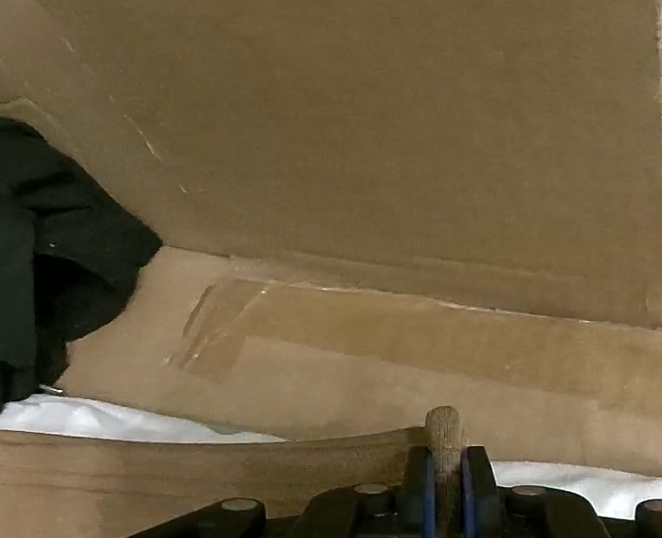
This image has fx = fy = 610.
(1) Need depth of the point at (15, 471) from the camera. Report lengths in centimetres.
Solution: 22.7 cm
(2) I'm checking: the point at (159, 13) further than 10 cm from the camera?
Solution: yes
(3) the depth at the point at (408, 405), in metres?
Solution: 0.221 m
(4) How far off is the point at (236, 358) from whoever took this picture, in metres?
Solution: 0.274 m
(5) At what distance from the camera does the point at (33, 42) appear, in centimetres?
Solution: 24.9 cm
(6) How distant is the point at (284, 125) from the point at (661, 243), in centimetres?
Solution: 12.6 cm
